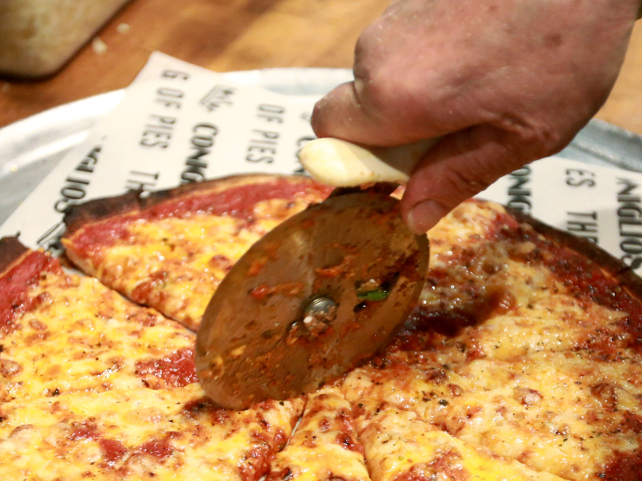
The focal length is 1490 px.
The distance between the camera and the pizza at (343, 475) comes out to 539 millimeters.
